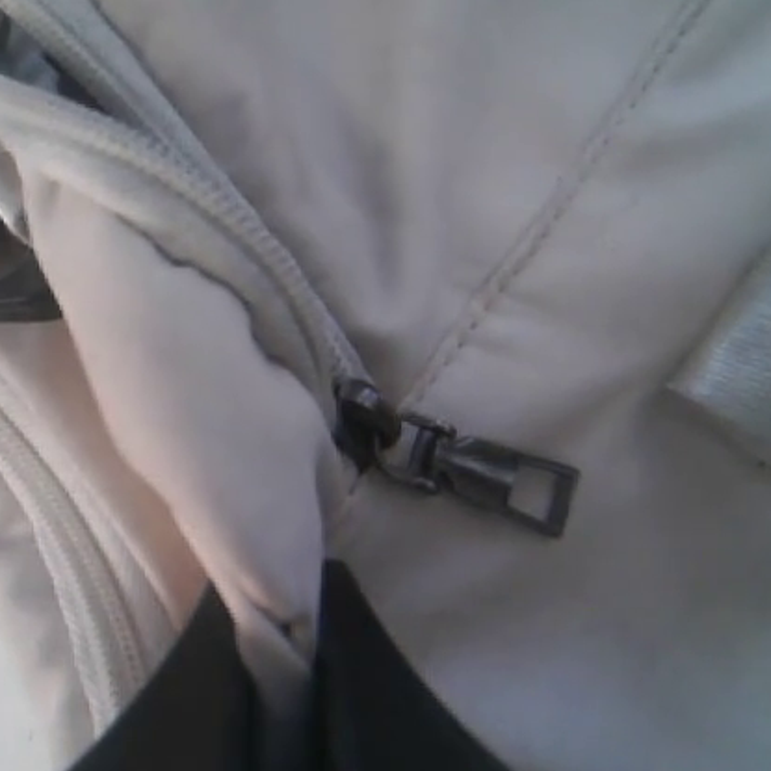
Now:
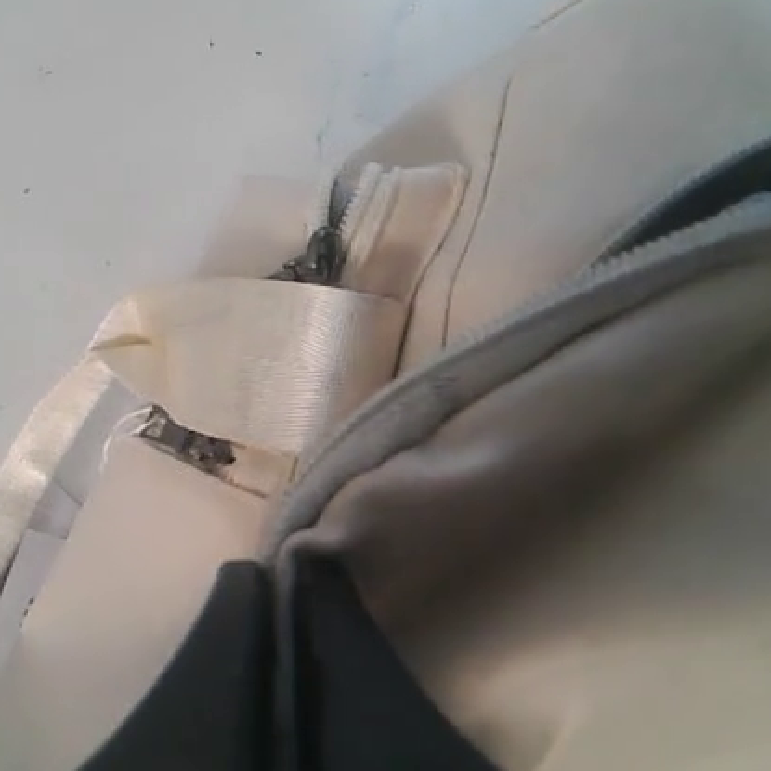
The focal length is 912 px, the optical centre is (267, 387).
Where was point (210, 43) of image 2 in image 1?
out of view
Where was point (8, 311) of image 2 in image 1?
out of view
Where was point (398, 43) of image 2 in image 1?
out of view
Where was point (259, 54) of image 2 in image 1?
out of view
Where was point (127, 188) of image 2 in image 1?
out of view
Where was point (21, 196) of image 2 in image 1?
out of view
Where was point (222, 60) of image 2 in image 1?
out of view
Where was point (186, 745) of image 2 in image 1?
on the gripper
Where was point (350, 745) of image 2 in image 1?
on the gripper
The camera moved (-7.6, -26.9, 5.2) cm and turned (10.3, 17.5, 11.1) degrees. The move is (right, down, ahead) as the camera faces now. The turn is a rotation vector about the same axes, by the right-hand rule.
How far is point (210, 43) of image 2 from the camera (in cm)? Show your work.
In image 1: out of view, so can't triangulate
Estimated depth: about 42.1 cm
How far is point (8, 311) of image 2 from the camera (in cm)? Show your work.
In image 1: out of view, so can't triangulate
Estimated depth: about 37.9 cm
